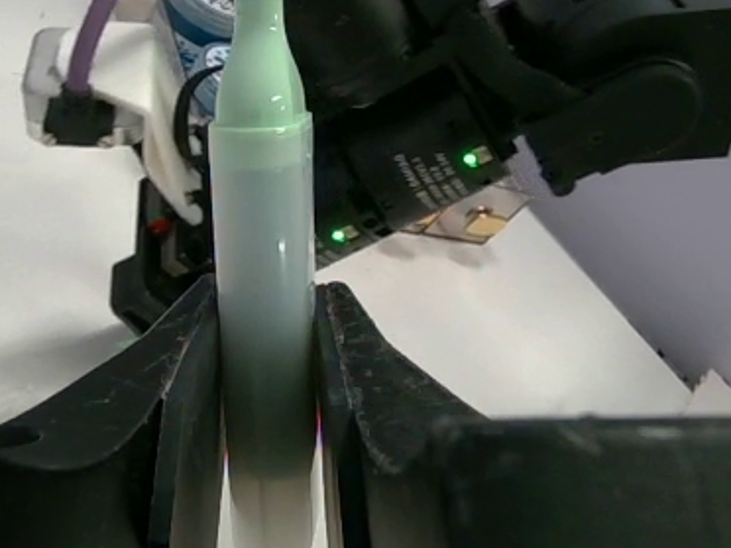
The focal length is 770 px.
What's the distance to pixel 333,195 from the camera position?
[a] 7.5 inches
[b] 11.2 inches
[b]
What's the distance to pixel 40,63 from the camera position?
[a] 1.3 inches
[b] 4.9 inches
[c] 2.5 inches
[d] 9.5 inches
[d]
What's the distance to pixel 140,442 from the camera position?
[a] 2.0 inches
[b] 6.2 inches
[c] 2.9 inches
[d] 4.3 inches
[c]
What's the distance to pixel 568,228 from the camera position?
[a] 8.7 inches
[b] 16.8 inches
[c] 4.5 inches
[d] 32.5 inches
[d]
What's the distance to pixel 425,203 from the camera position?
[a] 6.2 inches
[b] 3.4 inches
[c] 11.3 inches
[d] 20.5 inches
[c]
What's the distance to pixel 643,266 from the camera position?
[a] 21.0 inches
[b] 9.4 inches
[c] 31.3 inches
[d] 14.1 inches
[c]
